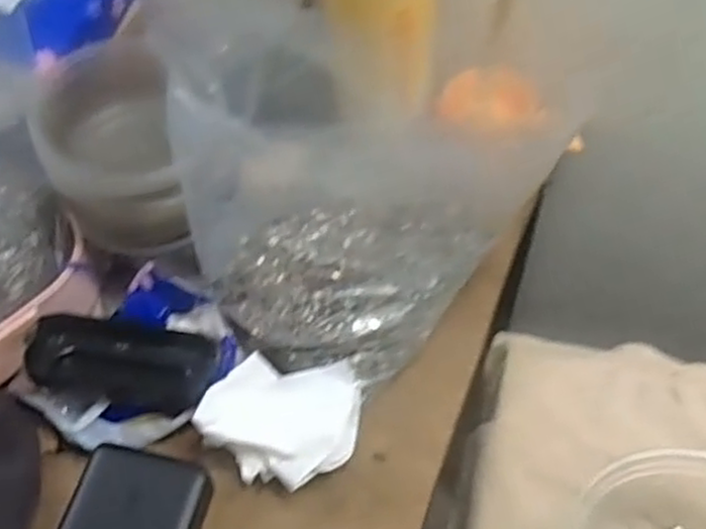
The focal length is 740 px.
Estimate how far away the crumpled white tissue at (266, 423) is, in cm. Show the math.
Edge pixels: (191, 423), (359, 423)
Actual size ~ 9.7 cm
Apparent size = 359 - 191 = 168 px
Distance = focal length * actual size / apparent size = 740 * 9.7 / 168 = 42.7 cm
